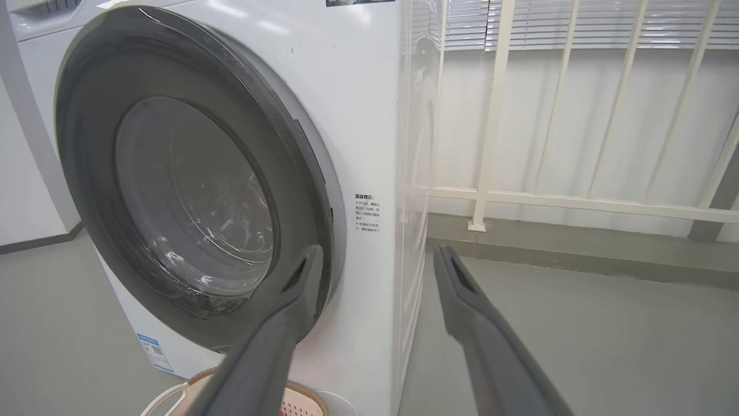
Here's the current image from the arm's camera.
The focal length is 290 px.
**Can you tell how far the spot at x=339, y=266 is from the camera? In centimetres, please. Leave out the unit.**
35.4

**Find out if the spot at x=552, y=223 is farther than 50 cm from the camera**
yes

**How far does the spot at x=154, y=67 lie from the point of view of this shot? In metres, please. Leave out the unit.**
0.314

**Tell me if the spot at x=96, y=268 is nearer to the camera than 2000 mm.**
yes

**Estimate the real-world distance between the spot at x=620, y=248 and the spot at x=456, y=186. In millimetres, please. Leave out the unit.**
646

